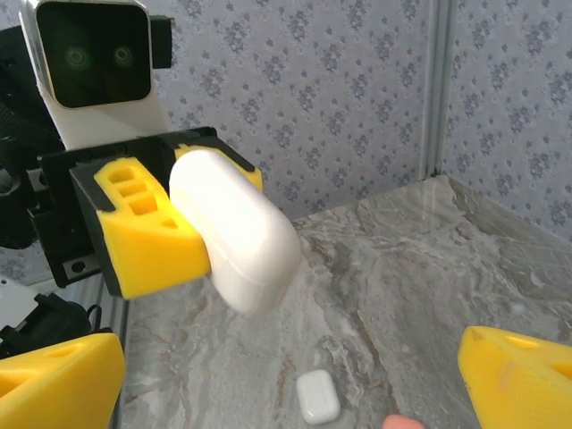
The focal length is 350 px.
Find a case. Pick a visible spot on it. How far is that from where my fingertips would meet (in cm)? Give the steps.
Where the fingertips would meet: at (291, 346), depth ≈ 9.4 cm
Case: at (237, 228), depth ≈ 10.4 cm
Forward = object depth - fingertip depth = 10.4 - 9.4 = 1.0 cm
Right of the fingertips ≈ -1.6 cm
Down from the fingertips ≈ -3.1 cm
Straight-line distance = sqrt(forward^2 + right^2 + down^2) = sqrt(1.0^2 + (-1.6)^2 + (-3.1)^2) = 3.6 cm
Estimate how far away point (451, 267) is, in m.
0.556
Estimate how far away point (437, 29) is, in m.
0.688
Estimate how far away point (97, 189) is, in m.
0.130
